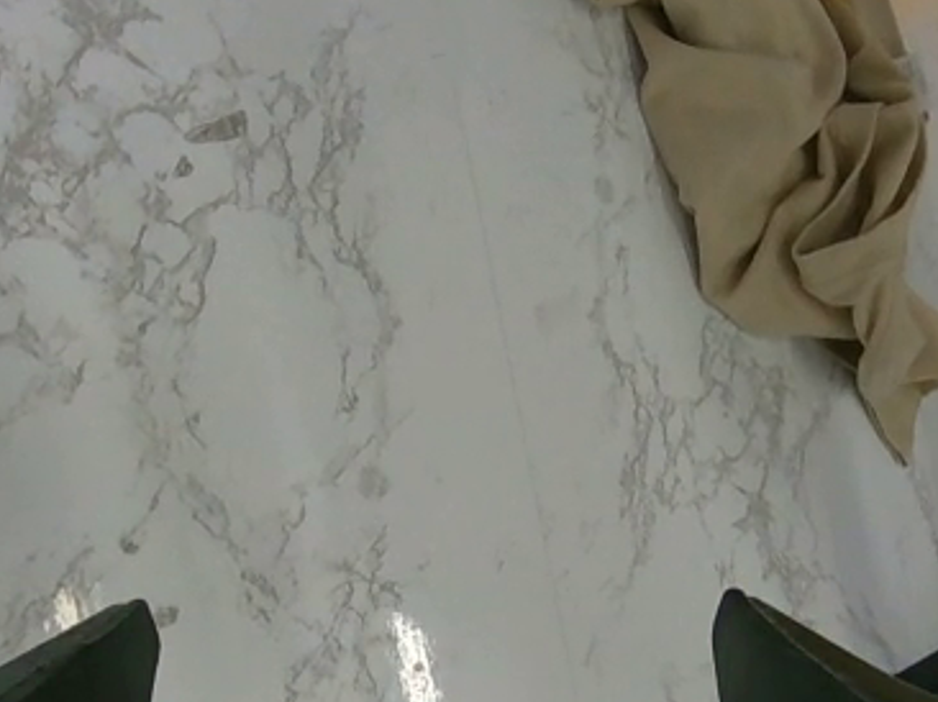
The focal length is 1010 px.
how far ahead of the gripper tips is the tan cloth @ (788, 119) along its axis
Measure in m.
about 0.358 m
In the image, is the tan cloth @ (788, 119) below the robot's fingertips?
no
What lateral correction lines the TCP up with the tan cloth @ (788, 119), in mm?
168 mm to the right
